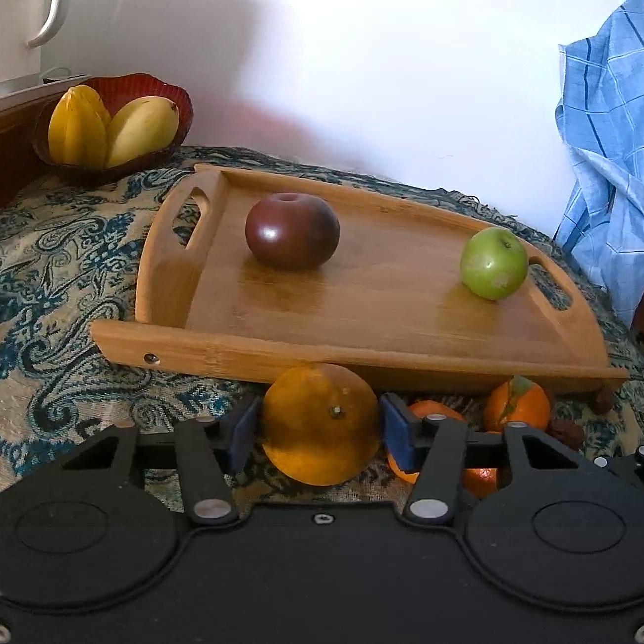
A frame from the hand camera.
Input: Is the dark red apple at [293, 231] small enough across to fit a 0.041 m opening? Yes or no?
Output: No.
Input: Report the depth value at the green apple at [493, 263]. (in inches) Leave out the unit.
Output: 10.4
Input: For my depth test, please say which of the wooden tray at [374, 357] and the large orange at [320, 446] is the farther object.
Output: wooden tray
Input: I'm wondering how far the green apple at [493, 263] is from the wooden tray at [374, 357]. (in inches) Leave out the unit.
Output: 5.8
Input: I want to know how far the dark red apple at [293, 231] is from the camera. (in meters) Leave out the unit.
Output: 0.236
